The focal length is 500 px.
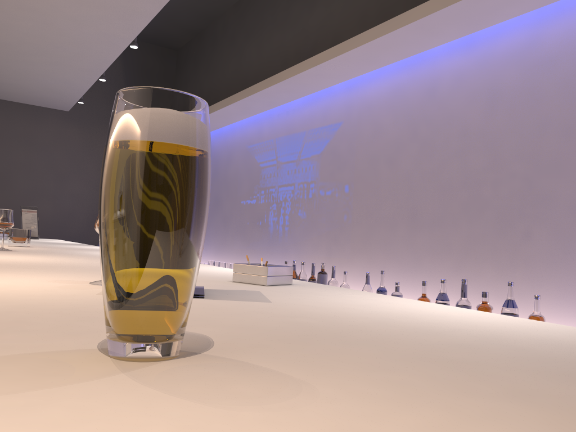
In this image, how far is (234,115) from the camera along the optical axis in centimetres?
495

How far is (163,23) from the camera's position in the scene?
6578 mm

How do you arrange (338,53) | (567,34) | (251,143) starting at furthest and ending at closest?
(251,143) → (338,53) → (567,34)

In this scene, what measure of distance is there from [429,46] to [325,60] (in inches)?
27.6

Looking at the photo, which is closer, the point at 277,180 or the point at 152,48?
the point at 277,180

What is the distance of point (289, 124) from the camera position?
4630mm

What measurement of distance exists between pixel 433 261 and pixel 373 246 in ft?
1.82

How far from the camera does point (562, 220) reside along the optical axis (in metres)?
2.44

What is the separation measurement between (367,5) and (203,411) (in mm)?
3974

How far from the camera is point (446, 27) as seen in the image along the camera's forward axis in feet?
9.00

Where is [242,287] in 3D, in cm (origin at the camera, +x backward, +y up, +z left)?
(-122, -18, 11)

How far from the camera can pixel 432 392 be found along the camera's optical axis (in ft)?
1.35

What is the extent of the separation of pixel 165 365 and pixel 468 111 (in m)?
2.88

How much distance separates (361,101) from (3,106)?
4.85 metres

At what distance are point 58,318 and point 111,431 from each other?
41 cm

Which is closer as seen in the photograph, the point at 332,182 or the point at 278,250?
the point at 332,182

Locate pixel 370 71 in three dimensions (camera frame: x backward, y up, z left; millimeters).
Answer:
(-3730, 1079, -620)

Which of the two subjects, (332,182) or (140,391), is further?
(332,182)

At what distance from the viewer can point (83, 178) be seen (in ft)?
22.2

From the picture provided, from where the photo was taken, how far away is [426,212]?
125 inches

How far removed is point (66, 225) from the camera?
21.8ft

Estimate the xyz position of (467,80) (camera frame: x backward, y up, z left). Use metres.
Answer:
(-2.99, 0.81, -1.07)

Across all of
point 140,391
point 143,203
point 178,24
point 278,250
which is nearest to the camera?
point 140,391
